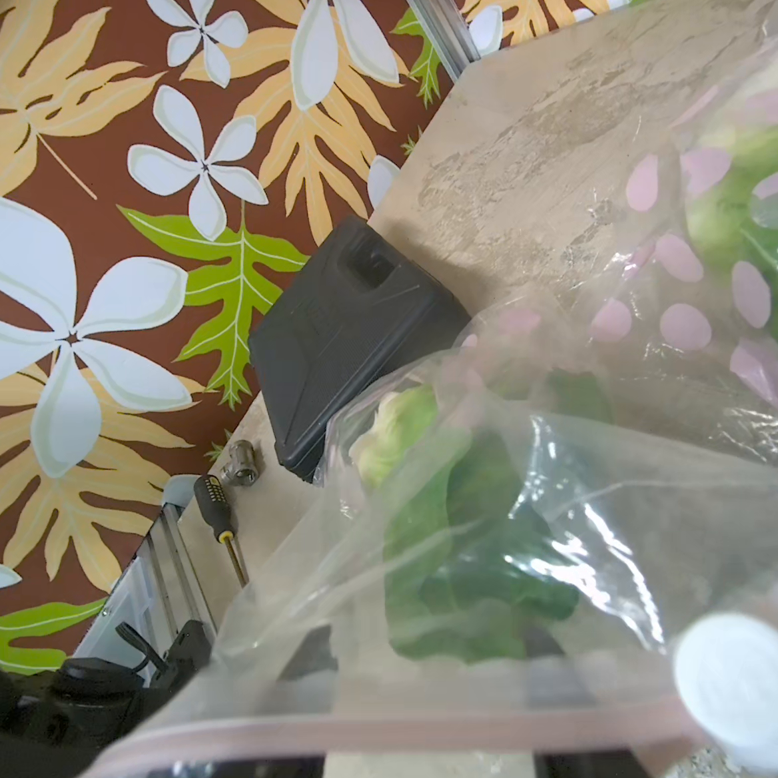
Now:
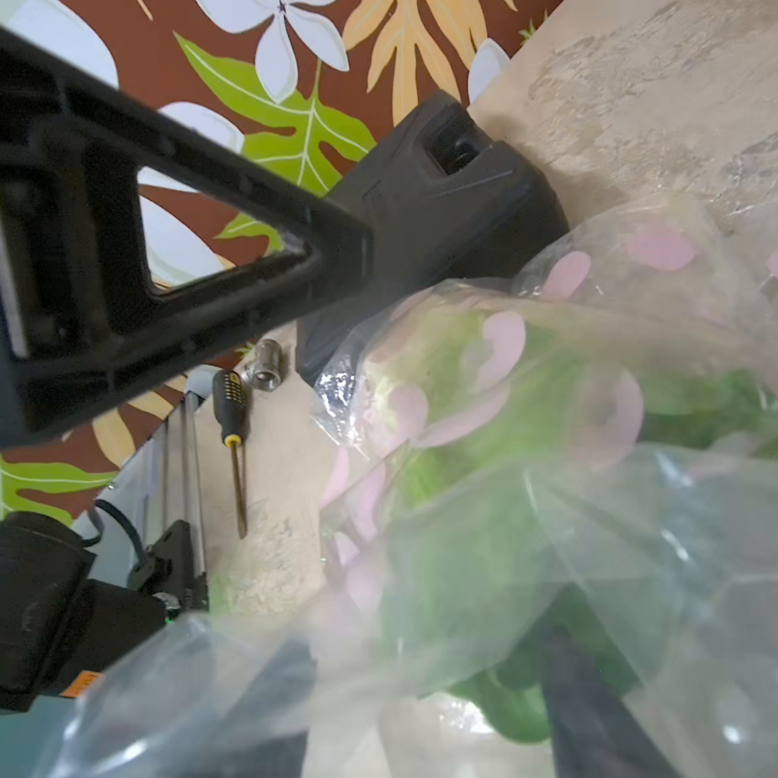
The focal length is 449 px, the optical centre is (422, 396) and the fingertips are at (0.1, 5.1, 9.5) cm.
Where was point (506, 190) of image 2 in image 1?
[418, 299]
